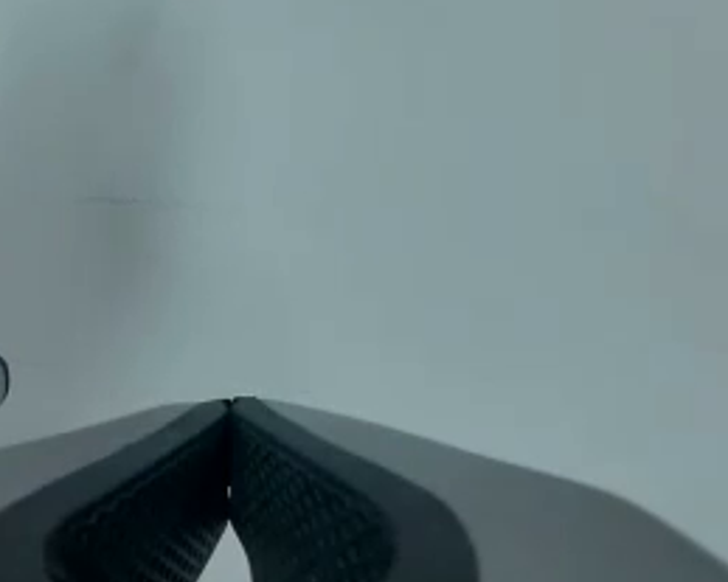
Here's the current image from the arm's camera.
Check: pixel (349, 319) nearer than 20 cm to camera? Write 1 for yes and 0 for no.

0

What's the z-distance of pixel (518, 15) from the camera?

37.1 cm

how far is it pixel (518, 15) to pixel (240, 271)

36.4 cm

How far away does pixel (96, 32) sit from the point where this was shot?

29.1 cm

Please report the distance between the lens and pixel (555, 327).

39.1 cm

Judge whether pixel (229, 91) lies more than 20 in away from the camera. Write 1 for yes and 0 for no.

0

